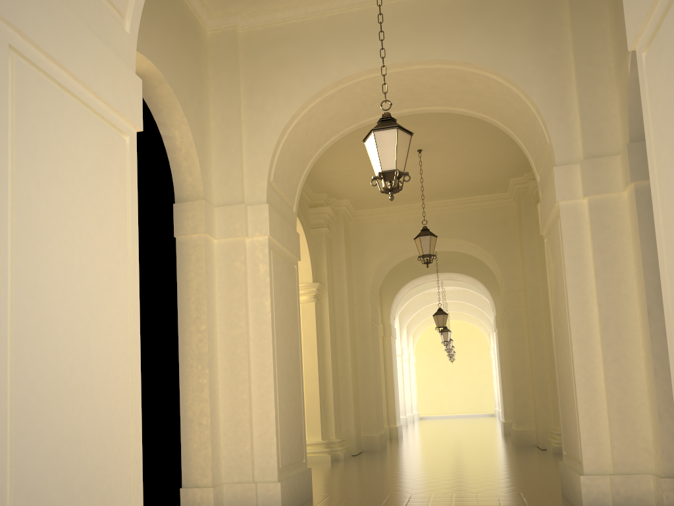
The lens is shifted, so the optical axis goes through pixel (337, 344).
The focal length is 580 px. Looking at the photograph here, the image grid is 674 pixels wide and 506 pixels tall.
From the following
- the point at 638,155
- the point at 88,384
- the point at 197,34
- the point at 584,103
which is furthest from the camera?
the point at 197,34

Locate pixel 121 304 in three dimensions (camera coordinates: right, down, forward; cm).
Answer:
(-155, -29, 413)

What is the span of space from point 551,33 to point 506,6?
0.66 metres

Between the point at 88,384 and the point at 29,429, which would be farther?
the point at 88,384

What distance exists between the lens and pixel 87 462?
364cm

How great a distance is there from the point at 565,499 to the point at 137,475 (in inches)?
216

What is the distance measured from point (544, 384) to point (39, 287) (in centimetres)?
1242

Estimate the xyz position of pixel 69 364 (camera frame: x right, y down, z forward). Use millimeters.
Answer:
(-1643, 116, 3540)

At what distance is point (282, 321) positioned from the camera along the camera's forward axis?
786cm

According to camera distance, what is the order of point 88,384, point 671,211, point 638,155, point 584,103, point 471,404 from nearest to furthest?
point 671,211
point 88,384
point 638,155
point 584,103
point 471,404

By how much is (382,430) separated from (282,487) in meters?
9.43

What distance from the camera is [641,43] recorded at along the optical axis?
364 centimetres

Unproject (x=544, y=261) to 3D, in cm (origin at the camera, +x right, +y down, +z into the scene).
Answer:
(480, -194, 1333)

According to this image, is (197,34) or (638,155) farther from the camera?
(197,34)

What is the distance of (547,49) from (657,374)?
4.05 meters

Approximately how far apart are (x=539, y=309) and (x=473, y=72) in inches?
304

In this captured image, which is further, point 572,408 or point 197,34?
point 197,34

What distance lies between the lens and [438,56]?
23.7 ft

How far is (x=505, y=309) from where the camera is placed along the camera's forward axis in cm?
1520

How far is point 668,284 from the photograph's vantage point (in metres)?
3.50

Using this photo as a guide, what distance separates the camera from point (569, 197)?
264 inches

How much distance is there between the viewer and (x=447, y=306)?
32.6 m

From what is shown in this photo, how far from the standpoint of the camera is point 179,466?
7.03 meters
